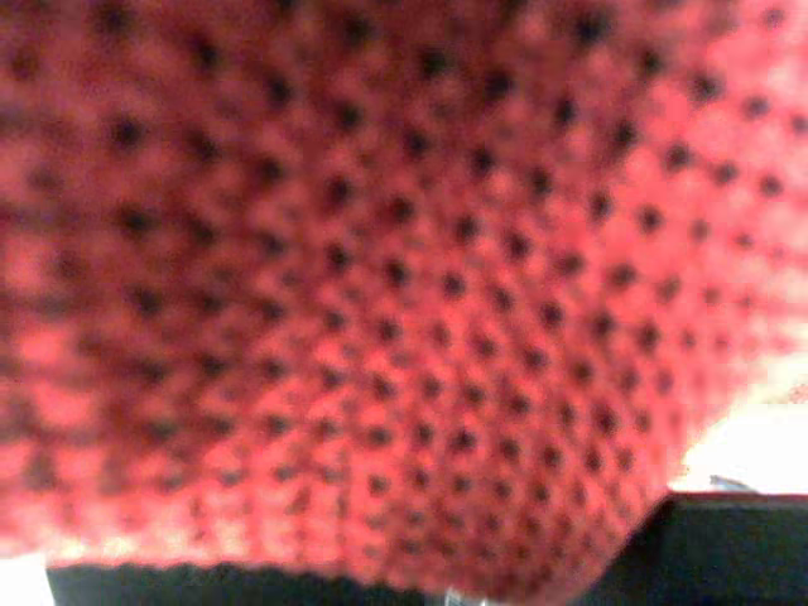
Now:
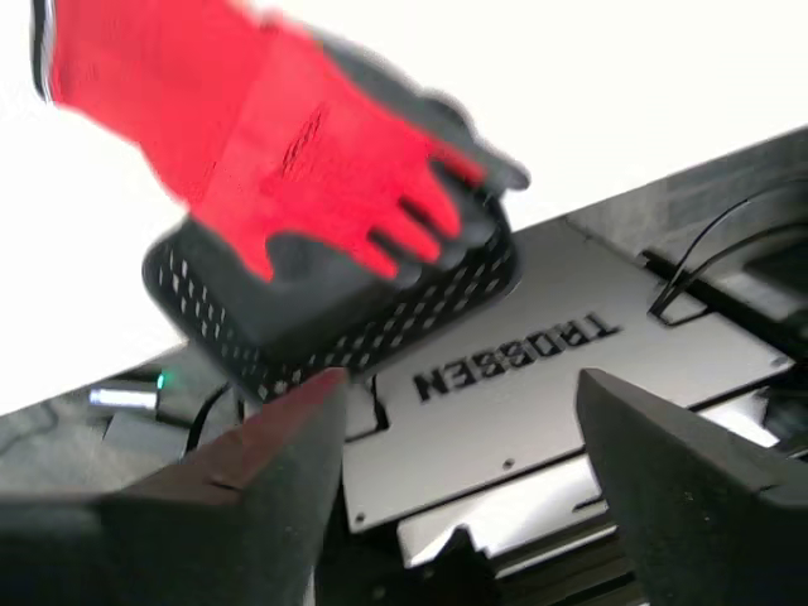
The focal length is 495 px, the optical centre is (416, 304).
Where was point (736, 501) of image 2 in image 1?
on the gripper
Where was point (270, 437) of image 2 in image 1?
on the gripper
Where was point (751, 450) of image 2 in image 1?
on the gripper
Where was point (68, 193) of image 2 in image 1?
out of view
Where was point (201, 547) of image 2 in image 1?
on the gripper
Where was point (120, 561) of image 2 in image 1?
on the gripper
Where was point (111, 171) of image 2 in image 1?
out of view
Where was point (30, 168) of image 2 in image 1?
out of view
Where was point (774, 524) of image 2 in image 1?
on the gripper
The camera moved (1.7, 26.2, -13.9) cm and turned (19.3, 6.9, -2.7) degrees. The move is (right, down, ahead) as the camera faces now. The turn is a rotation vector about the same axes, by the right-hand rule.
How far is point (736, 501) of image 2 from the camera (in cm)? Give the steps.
Match in image 1: it moves with the camera, so can't triangulate
Depth ≈ 5.9 cm
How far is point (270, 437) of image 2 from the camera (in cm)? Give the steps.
Match in image 1: it moves with the camera, so can't triangulate
Depth ≈ 7.1 cm
